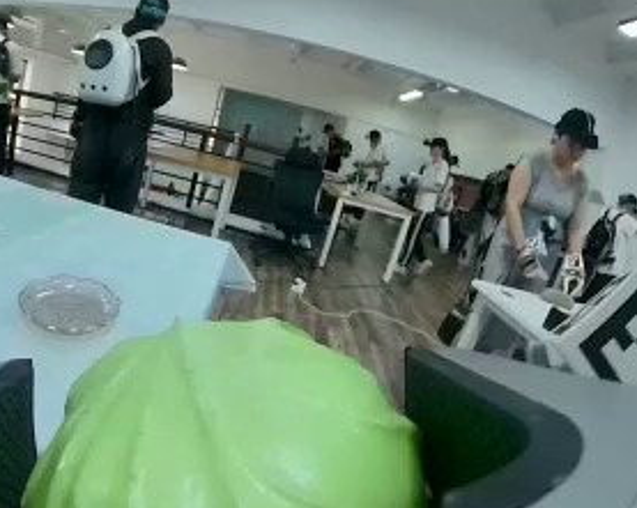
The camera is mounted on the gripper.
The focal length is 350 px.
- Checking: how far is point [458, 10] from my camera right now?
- 129.6 inches
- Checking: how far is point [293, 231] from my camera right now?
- 137.7 inches
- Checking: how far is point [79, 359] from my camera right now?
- 15.3 inches
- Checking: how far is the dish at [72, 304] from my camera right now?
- 17.8 inches
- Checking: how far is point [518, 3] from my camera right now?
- 130.0 inches
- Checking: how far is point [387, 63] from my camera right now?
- 135.8 inches
